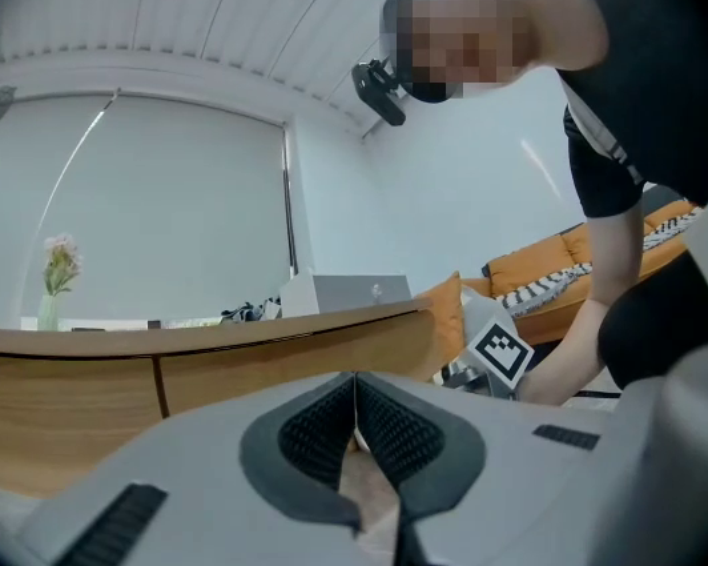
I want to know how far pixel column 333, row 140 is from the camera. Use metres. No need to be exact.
1.8m
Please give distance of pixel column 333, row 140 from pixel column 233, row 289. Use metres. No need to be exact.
1.8m
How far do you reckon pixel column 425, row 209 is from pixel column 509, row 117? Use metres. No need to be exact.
1.1m
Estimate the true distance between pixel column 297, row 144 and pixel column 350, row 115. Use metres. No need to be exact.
1.1m
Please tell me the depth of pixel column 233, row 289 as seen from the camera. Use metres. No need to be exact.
1.1m
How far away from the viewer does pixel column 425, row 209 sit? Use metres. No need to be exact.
1.7m
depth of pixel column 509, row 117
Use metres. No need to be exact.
1.1m
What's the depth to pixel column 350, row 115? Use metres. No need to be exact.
2.0m
